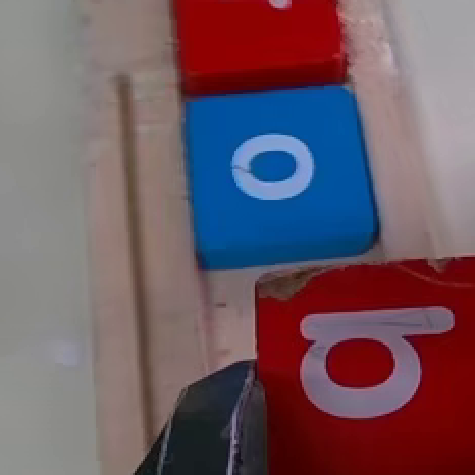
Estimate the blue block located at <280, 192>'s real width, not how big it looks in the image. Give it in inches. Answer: About 1.2 inches.
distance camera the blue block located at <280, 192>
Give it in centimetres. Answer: About 14.4 centimetres.
